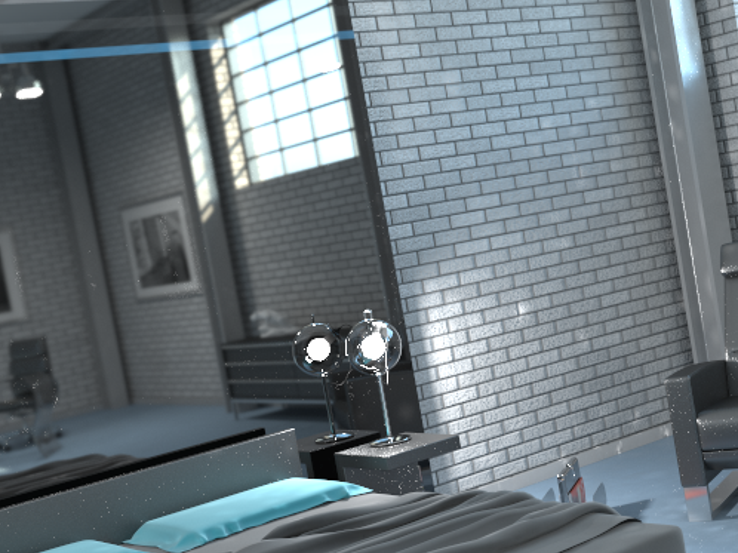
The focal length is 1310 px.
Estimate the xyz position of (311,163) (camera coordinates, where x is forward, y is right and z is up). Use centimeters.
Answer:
(596, -26, 51)

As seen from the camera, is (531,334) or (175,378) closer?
(175,378)

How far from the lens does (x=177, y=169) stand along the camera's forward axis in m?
5.57

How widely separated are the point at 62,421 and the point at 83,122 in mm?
1202

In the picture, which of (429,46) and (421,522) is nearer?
(421,522)

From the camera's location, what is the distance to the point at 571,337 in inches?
275

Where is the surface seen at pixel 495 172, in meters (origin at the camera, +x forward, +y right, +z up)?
(6.77, 0.65, 0.53)

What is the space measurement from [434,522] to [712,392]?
77.1 inches

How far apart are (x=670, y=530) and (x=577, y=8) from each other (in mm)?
4013

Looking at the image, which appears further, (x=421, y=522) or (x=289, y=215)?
(x=289, y=215)

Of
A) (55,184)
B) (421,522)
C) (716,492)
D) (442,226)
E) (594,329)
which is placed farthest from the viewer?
(594,329)

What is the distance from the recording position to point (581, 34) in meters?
7.19

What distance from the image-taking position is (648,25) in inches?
289

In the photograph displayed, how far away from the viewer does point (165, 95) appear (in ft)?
18.3

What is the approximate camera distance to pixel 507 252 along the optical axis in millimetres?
6777

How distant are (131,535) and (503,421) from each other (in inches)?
87.7

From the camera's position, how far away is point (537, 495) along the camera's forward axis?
21.2ft

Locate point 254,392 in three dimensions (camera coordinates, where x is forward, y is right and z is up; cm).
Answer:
(571, -50, -50)

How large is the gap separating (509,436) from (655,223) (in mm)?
1615

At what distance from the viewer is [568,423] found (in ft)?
22.8

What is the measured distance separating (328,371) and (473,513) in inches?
72.2

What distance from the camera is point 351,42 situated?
20.1 ft

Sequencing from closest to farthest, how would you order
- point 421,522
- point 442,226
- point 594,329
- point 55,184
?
1. point 421,522
2. point 55,184
3. point 442,226
4. point 594,329
